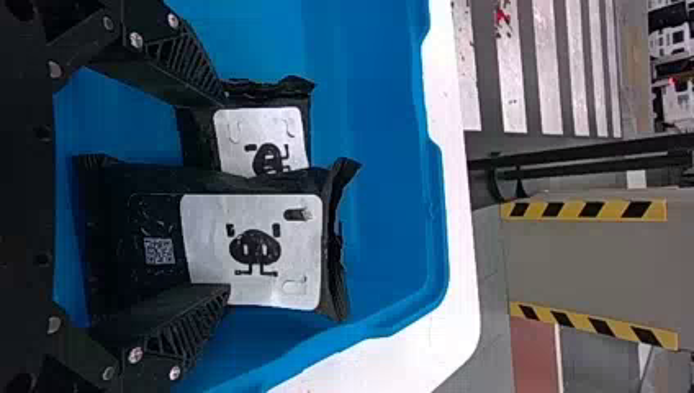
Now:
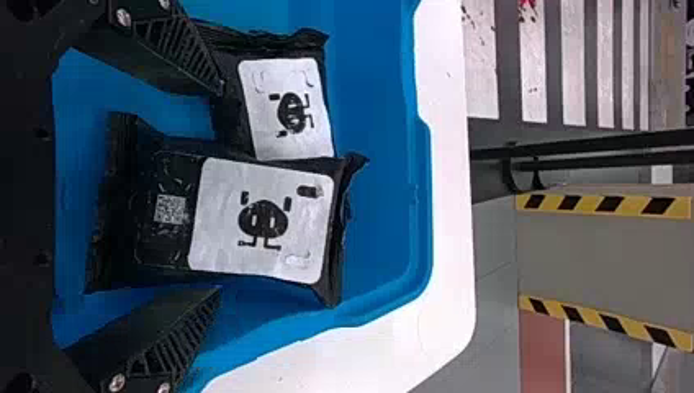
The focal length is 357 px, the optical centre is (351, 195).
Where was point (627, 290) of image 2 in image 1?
[613, 293]
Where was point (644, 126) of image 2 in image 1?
[617, 134]
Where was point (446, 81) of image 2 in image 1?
[443, 100]
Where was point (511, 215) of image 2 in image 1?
[497, 224]
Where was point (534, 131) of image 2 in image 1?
[514, 141]
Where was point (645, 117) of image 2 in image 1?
[618, 124]
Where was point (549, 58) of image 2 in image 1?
[525, 70]
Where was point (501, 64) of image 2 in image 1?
[481, 77]
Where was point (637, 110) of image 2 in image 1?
[610, 118]
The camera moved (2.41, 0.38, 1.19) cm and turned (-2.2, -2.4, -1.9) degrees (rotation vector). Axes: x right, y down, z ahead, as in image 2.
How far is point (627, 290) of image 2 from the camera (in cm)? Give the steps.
Same point in image 1: (613, 293)
Lens distortion: small
Without the rotation = (613, 293) rotated by (2.2, 2.4, 1.9) degrees = (631, 290)
Shift in x = 631 − 627 = 4 px, too small to triangulate
Estimated depth ≈ 177.7 cm
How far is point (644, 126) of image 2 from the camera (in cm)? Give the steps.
Same point in image 1: (617, 134)
Lens distortion: small
Without the rotation = (617, 134) rotated by (2.2, 2.4, 1.9) degrees = (645, 127)
Shift in x = 645 − 644 = 1 px, too small to triangulate
Estimated depth ≈ 479.3 cm
